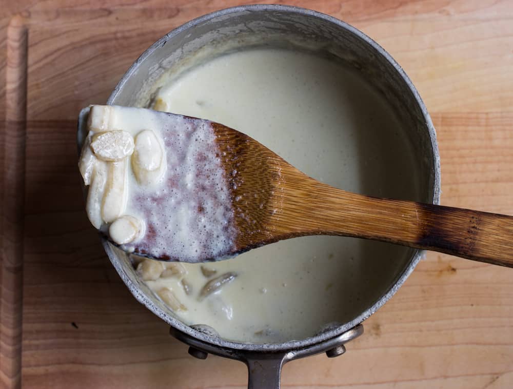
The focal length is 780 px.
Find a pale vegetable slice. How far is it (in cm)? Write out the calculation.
Location: (96, 193)
Edges: (94, 227), (100, 160)
Apparent size = √((100 − 94)² + (227 − 160)²) = 67 px
Real size ≈ 2.9 cm
Distance from the camera = focal length × real size ÷ apparent size = 780 × 2.9 ÷ 67 = 33.8 cm
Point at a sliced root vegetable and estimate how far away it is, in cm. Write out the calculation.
Location: (115, 191)
Edges: (110, 222), (119, 160)
Apparent size = √((119 − 110)² + (222 − 160)²) = 63 px
Real size ≈ 2.8 cm
Distance from the camera = focal length × real size ÷ apparent size = 780 × 2.8 ÷ 63 = 34.7 cm
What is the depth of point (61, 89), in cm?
42.2
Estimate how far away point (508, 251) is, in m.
0.328
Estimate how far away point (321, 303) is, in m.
0.403
